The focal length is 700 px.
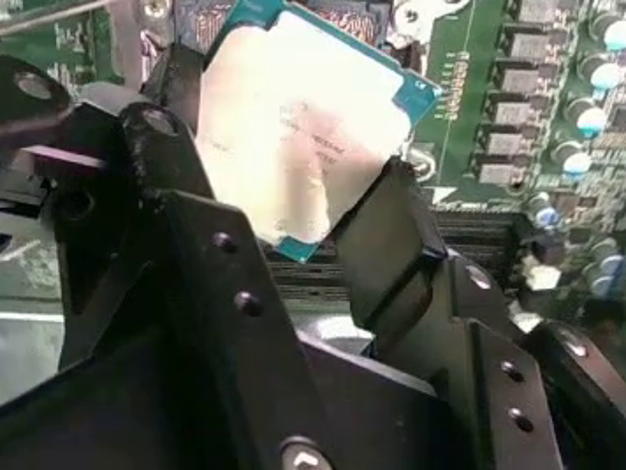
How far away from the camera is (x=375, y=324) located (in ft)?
0.44

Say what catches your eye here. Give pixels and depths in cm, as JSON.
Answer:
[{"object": "cpu", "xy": [317, 131], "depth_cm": 14.3}]

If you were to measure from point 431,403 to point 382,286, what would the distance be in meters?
0.04

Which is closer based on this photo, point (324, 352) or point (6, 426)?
point (6, 426)

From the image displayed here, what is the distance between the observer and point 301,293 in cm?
25.2

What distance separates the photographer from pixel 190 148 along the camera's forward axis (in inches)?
4.36

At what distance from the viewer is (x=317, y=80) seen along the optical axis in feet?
0.45

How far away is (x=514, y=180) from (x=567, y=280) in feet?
0.16

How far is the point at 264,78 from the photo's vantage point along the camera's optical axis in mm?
135

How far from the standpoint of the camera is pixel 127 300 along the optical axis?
0.09m

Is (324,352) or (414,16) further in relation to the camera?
(414,16)

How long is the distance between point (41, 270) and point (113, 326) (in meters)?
0.17

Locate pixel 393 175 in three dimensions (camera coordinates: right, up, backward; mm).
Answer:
(16, 13, -147)

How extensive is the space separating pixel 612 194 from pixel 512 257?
38mm

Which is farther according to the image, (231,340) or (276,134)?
(276,134)

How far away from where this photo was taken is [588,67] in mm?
204

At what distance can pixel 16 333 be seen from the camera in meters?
0.24

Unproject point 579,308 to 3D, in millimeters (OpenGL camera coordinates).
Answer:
(96, -26, -267)
